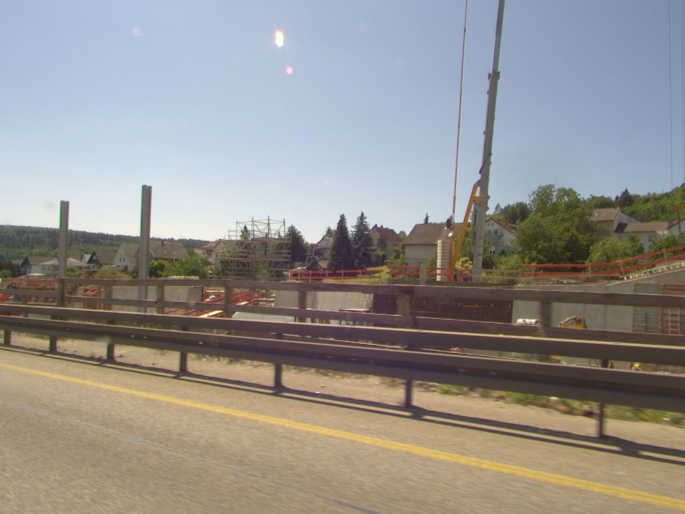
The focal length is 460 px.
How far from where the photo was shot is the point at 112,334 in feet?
26.5

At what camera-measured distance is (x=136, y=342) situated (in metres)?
7.58

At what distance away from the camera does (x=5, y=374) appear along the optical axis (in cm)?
703

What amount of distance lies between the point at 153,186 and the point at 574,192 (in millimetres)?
77763

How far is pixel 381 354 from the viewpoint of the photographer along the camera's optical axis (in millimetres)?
7250

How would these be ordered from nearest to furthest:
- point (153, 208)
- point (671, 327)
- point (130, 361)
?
point (130, 361) → point (153, 208) → point (671, 327)

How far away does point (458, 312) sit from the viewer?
32.3 metres

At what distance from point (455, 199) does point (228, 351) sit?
126ft

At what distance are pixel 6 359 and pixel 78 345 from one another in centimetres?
148

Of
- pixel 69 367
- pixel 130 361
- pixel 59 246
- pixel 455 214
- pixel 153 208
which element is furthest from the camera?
pixel 455 214

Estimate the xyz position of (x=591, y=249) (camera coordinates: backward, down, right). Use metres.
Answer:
(-57.43, -0.82, 30.72)

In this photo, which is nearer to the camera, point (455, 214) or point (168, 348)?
point (168, 348)

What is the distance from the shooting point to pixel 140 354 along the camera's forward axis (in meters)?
8.75

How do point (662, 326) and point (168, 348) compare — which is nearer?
point (168, 348)

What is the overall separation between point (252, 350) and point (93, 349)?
16.1 ft

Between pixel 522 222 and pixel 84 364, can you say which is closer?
pixel 84 364

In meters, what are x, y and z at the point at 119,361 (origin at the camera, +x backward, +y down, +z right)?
(-8.23, 1.83, -4.04)

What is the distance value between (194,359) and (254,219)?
1702 inches

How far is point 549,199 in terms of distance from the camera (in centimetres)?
7820

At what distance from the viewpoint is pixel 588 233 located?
225 feet

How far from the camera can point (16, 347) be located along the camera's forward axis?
9.78 m

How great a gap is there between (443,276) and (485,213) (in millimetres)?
6607

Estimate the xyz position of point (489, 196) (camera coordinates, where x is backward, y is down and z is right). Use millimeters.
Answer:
(-40612, -5059, 12806)
